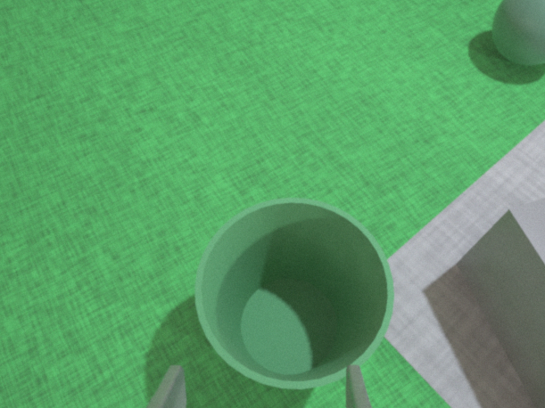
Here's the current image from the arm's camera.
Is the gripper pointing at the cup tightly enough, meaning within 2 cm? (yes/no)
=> No
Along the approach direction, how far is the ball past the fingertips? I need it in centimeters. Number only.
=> 25.7
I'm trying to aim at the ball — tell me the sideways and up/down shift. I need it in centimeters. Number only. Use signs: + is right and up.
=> (+19.0, +13.8)
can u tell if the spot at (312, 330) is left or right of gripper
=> right
